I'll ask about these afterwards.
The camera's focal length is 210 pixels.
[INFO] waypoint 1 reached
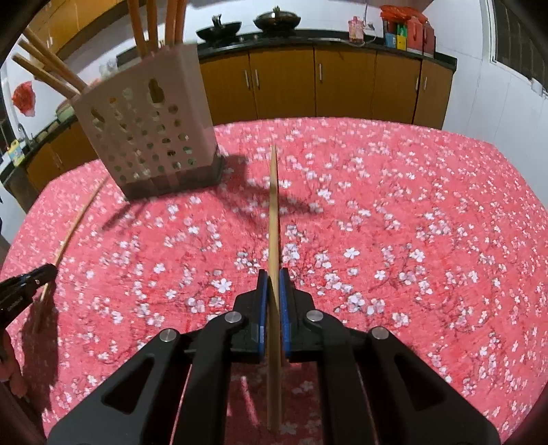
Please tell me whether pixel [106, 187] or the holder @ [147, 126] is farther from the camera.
Pixel [106, 187]

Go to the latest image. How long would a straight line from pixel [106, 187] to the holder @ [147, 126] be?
Around 17 centimeters

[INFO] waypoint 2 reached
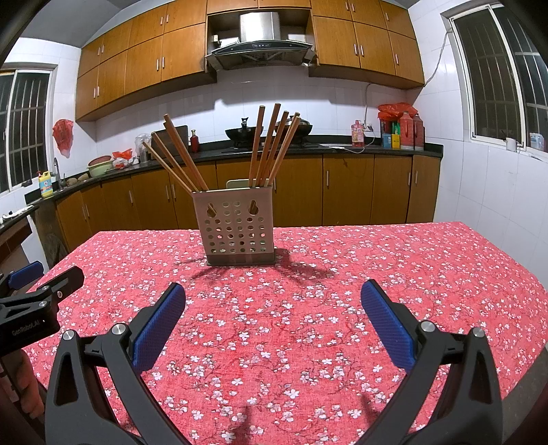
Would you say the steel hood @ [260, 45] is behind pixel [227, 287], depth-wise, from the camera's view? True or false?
True

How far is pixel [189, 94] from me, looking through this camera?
Around 170 centimeters

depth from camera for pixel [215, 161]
Around 142 centimeters

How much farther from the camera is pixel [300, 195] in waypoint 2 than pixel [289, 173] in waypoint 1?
132 centimeters

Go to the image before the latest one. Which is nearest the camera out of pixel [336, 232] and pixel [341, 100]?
Pixel [336, 232]

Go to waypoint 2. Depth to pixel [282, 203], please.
Around 154 centimeters

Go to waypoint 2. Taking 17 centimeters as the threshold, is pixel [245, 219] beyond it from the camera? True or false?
True

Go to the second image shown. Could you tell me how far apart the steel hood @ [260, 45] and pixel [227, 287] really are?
Around 170 centimeters

